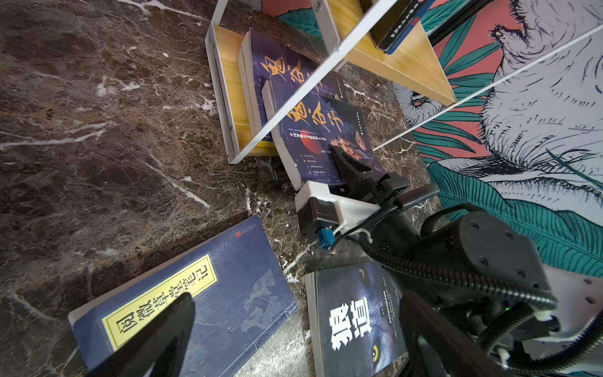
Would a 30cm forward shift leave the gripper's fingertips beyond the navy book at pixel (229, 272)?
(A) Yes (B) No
(A)
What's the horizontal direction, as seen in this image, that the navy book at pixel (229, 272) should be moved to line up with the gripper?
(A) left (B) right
(B)
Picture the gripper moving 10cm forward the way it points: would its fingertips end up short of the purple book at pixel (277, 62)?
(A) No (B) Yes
(B)
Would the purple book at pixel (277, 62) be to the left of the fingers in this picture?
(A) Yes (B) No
(A)
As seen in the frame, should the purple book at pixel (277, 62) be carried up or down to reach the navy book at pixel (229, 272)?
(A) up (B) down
(B)
